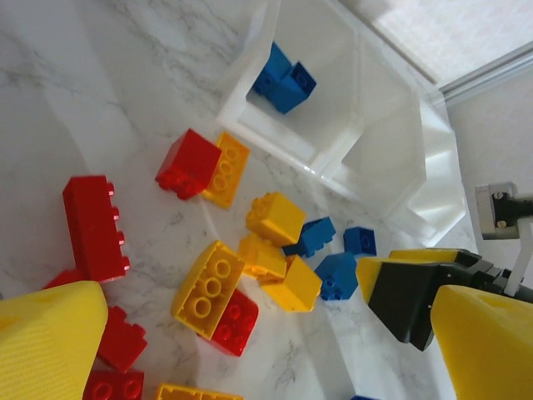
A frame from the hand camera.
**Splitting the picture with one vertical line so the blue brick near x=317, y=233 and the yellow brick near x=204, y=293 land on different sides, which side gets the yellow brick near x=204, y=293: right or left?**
left

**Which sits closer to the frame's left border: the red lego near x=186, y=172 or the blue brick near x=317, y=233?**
the red lego

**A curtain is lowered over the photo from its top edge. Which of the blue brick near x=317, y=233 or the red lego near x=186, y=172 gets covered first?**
the red lego

